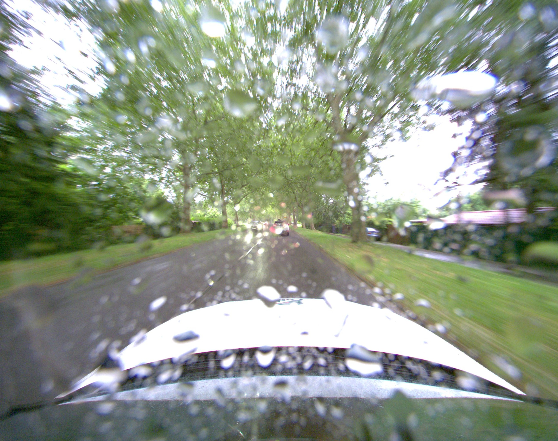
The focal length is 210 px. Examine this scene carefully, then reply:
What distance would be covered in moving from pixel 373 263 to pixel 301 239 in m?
9.49

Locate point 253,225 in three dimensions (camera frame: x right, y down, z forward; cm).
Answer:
(-422, 91, 2970)

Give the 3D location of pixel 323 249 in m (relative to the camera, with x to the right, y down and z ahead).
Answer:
(2.05, 1.49, 10.48)

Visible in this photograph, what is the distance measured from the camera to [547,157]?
22.9 ft

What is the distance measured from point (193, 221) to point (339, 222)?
2575 centimetres

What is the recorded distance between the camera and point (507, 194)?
1339cm

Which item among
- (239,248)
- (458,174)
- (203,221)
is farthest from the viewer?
(203,221)

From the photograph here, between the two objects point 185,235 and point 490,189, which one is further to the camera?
point 185,235

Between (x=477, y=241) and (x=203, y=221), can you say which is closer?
(x=477, y=241)

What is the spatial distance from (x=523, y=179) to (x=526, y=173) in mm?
228

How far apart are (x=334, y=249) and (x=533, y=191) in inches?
288

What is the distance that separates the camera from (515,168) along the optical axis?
7120 mm

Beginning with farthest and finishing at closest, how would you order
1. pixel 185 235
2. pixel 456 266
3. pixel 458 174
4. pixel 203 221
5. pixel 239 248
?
pixel 203 221 → pixel 185 235 → pixel 458 174 → pixel 239 248 → pixel 456 266

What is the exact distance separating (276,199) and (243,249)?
4180cm

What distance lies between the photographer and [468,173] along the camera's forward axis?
1419cm

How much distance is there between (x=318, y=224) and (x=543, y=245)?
152 feet

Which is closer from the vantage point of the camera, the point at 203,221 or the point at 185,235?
the point at 185,235

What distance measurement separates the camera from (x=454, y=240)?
13113 mm

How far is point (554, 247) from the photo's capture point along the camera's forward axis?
27.1 ft

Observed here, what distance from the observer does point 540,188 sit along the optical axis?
24.0ft

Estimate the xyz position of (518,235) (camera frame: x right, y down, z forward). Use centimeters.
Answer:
(1074, 75, 951)

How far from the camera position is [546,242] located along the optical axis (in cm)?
849

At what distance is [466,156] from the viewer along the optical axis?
40.6ft
